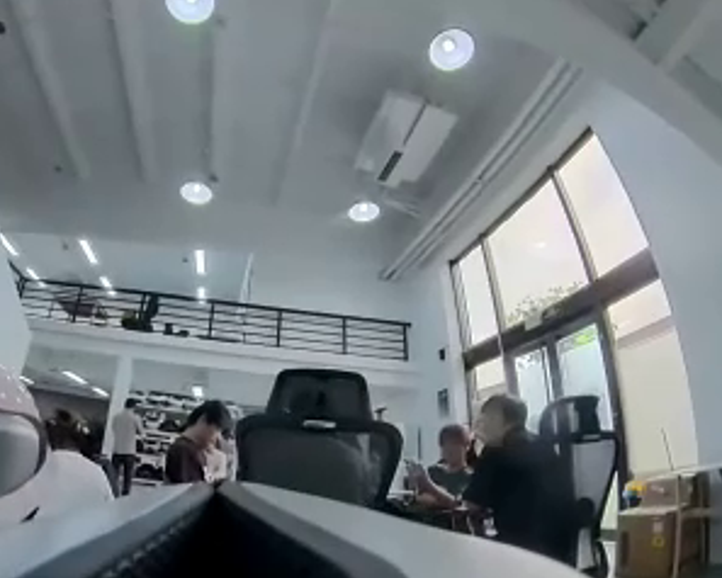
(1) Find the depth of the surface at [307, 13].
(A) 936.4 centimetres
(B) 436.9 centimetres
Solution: (B) 436.9 centimetres
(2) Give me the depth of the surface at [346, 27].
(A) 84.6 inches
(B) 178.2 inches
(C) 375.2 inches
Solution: (B) 178.2 inches
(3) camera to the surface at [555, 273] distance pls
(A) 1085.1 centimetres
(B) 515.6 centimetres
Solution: (B) 515.6 centimetres
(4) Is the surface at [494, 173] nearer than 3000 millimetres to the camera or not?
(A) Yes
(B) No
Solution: (B) No
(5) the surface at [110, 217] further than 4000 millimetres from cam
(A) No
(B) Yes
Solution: (B) Yes
